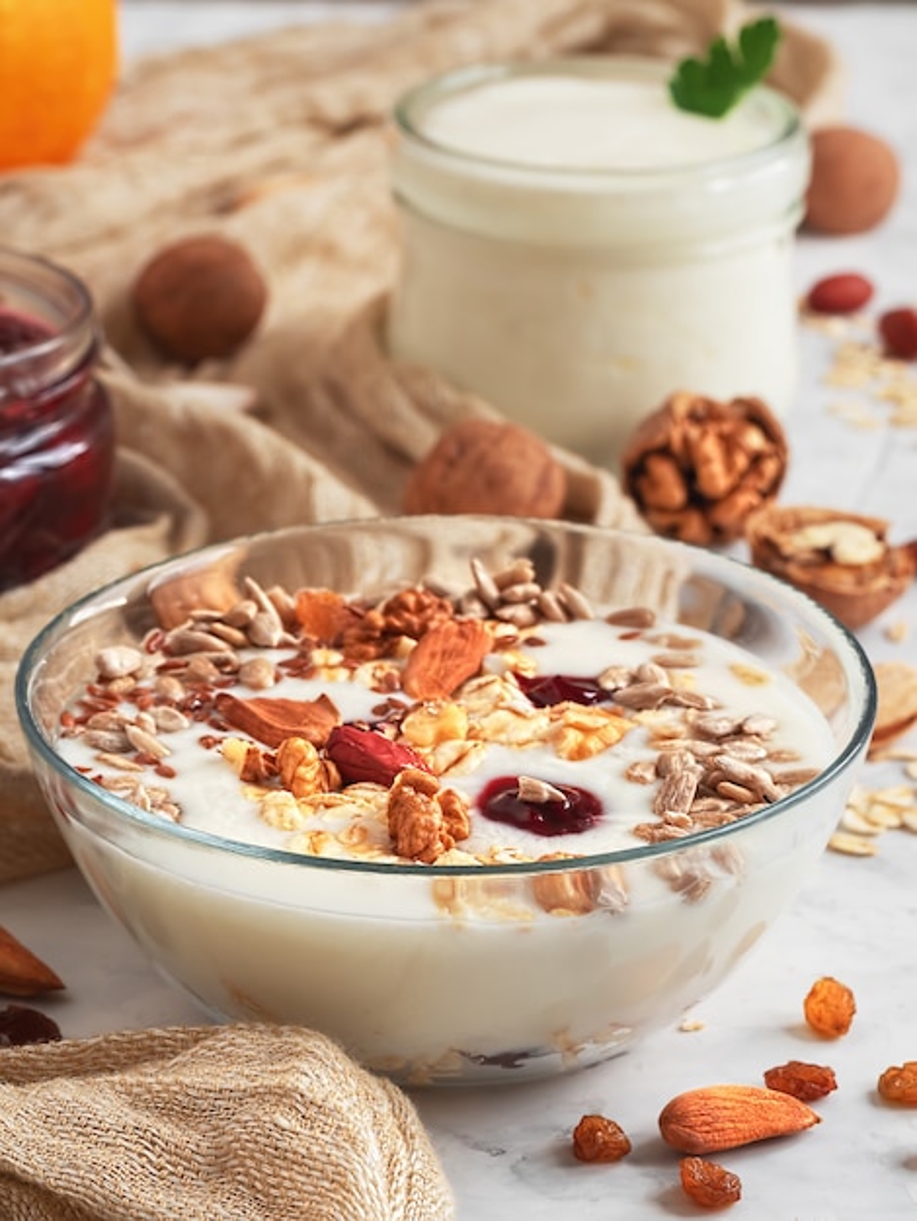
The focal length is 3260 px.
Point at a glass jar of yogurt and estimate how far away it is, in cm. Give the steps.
Pixel: (596, 244)
Opposite edges: (397, 197), (791, 287)
Apparent size = sqrt((791 - 397)^2 + (287 - 197)^2) = 404 px
Actual size: about 8.8 cm
Depth = focal length * actual size / apparent size = 3260 * 8.8 / 404 = 71.0 cm
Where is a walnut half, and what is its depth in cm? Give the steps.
Pixel: (705, 467)
Opposite edges: (633, 498), (783, 432)
Apparent size = sqrt((783 - 633)^2 + (498 - 432)^2) = 164 px
Actual size: about 3.5 cm
Depth = focal length * actual size / apparent size = 3260 * 3.5 / 164 = 69.6 cm
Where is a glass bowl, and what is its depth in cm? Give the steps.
Pixel: (455, 921)
Opposite edges: (69, 839), (841, 804)
Apparent size = sqrt((841 - 69)^2 + (839 - 804)^2) = 773 px
Actual size: about 11.8 cm
Depth = focal length * actual size / apparent size = 3260 * 11.8 / 773 = 49.8 cm
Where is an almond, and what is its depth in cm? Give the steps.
Pixel: (732, 1118)
Opposite edges: (660, 1124), (820, 1116)
Apparent size = sqrt((820 - 660)^2 + (1124 - 1116)^2) = 160 px
Actual size: about 2.5 cm
Depth = focal length * actual size / apparent size = 3260 * 2.5 / 160 = 50.9 cm
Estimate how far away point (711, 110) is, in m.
0.724
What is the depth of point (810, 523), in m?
0.676
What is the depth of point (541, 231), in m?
0.693
